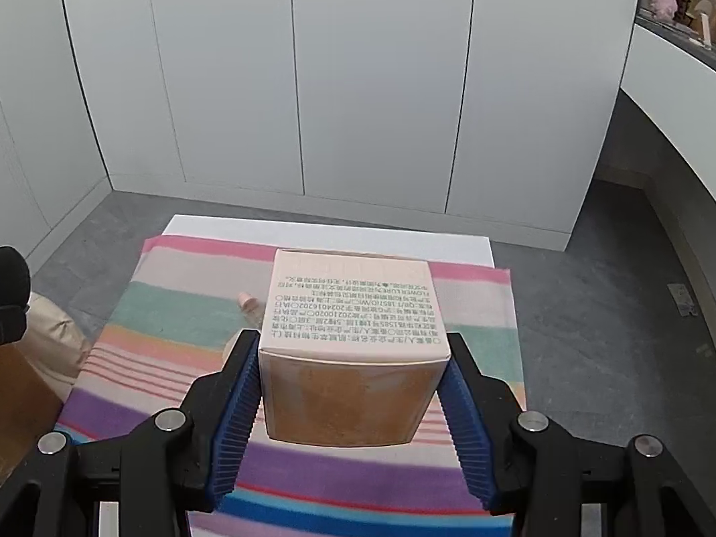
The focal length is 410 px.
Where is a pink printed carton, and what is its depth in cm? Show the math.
Pixel: (351, 329)
Endpoints: (259, 345), (448, 357)
Size in the image = sqrt((448 - 259)^2 + (357 - 345)^2) = 189 px
Actual size ≈ 4.8 cm
Distance = focal length * actual size / size in the image = 410 * 4.8 / 189 = 10.4 cm
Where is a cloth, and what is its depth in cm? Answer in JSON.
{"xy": [157, 343], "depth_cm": 49.3}
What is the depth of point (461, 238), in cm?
65.1
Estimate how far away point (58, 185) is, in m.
1.282
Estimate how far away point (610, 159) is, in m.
1.572
